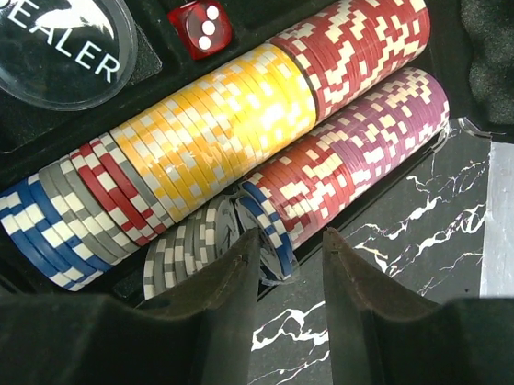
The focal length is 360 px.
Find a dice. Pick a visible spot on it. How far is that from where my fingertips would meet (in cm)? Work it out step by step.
Where the fingertips would meet: at (291, 236), depth ~ 14.9 cm
Dice: at (200, 23), depth ~ 12.8 cm
Ahead = object depth - fingertip depth = 12.8 - 14.9 = -2.1 cm
Right of the fingertips ~ -3.2 cm
Down from the fingertips ~ -7.9 cm
Distance = sqrt(ahead**2 + right**2 + down**2) = sqrt((-2.1)**2 + (-3.2)**2 + (-7.9)**2) = 8.8 cm
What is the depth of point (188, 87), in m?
0.127
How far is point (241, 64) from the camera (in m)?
0.130
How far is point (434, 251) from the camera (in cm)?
29.6
